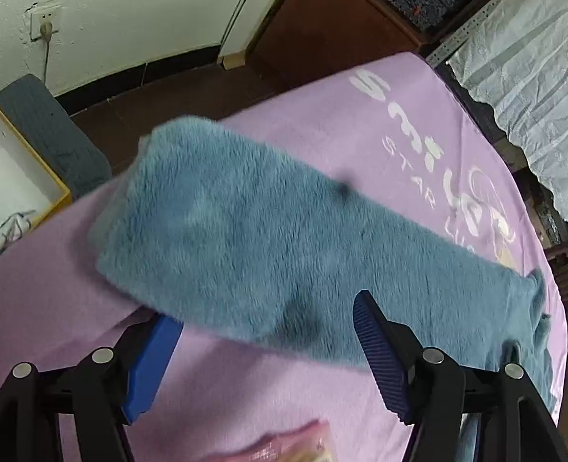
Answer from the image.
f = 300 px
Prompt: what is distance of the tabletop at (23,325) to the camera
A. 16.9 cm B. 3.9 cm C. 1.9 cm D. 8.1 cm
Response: D

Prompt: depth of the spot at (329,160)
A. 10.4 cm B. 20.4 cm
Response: B

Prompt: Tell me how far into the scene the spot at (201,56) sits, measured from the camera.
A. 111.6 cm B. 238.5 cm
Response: A

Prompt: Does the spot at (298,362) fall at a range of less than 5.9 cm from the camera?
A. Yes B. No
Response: B

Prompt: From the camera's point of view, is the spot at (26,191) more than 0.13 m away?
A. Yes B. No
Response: A

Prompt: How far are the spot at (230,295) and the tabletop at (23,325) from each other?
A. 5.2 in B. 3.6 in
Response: B

